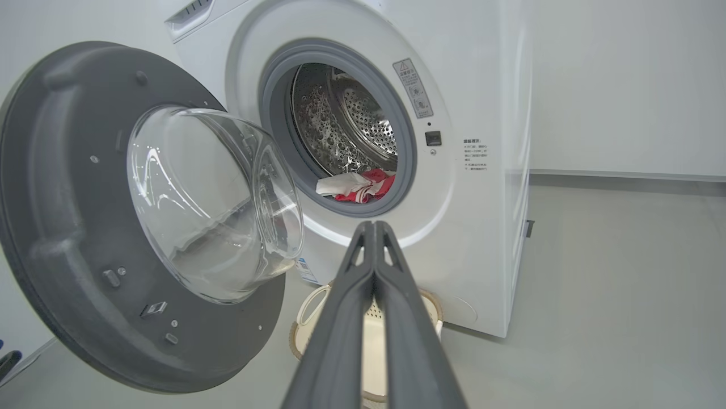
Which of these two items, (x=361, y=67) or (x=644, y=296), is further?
(x=644, y=296)

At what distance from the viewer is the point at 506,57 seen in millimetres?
288

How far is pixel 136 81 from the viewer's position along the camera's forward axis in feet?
1.000

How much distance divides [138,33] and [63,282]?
3.757ft

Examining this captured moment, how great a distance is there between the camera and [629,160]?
777 mm

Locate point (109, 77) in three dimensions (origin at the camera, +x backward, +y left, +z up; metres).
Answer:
(-0.268, 0.256, 0.151)

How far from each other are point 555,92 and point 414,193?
0.611 metres

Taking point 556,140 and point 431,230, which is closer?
point 431,230

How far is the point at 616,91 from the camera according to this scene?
690mm

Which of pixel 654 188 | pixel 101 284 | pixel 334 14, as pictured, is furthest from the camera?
pixel 654 188

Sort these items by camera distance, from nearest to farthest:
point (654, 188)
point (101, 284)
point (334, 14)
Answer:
1. point (101, 284)
2. point (334, 14)
3. point (654, 188)

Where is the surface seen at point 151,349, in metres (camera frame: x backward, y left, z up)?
(-0.245, 0.191, -0.109)

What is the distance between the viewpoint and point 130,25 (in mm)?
899

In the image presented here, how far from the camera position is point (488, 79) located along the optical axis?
30.3cm

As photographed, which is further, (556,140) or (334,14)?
(556,140)

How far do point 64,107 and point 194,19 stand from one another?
30.6 cm

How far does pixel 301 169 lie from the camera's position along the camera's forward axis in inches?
23.49

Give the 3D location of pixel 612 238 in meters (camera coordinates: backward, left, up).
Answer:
(-0.718, -0.654, -0.029)

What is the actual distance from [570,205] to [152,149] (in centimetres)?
103.7

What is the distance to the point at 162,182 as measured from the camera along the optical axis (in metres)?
0.298

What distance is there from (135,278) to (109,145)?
0.418ft

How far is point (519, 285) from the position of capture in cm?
68.8

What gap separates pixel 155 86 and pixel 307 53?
0.201 metres
